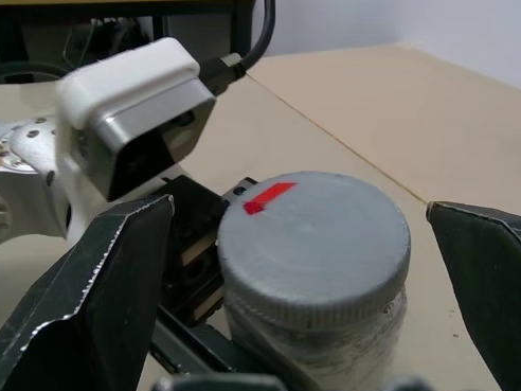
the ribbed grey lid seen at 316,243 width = 47 mm
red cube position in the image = No red cube in view
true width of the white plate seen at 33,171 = Not found
